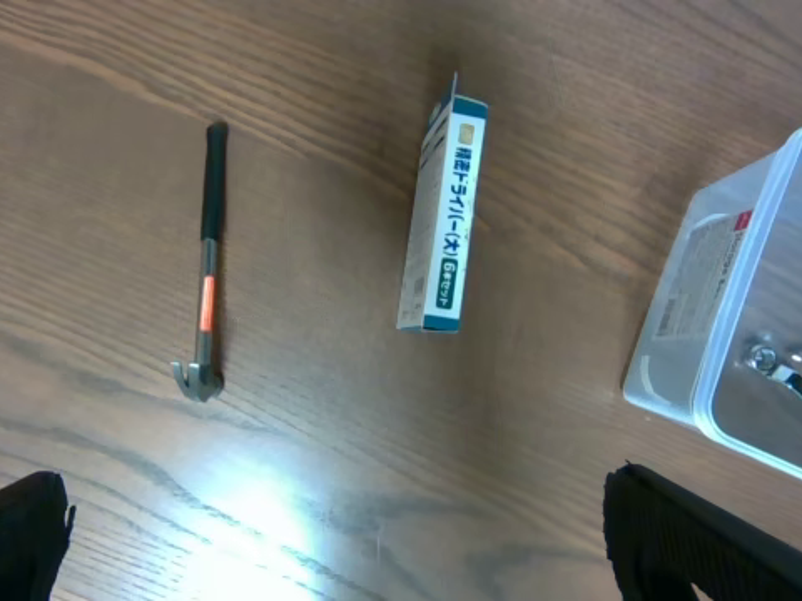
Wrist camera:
Input: Please give the horizontal and the vertical move that line up the jaws with the box located at (451, 156). Measure in mm. Format: JSON Positive means left and down.
Output: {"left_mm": -64, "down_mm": -11}
Input: Would the gripper have to move left or right to meet the container located at (792, 249)? Format: JSON
Output: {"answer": "right"}
Input: Along the gripper's pointing direction, how far is the fingertip plane from the box located at (451, 156) (mm)? Format: JSON
Output: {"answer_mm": 239}
Input: How far left or right of the fingertips is the hammer located at (197, 383) (mm)? Format: JSON Use signs: + is left.
Output: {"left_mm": 84}
Input: Would you say the sticker located at (714, 241) is left or right of the gripper? Format: JSON
Output: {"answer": "right"}
Input: How much distance separates the camera from the sticker located at (714, 241) (mm)? Format: JSON
Output: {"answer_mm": 338}
